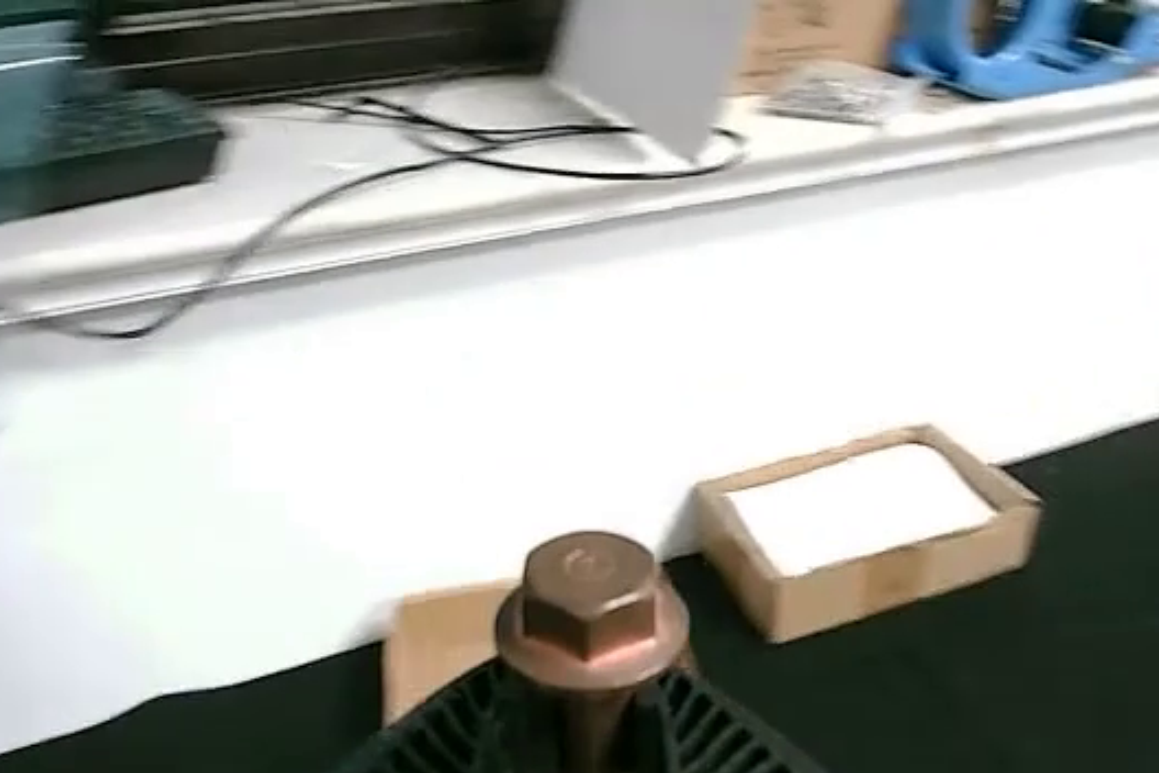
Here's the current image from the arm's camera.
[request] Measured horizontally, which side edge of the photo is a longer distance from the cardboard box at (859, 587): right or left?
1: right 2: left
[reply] 2
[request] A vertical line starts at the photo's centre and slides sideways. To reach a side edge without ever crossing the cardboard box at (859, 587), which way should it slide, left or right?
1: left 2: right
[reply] 1
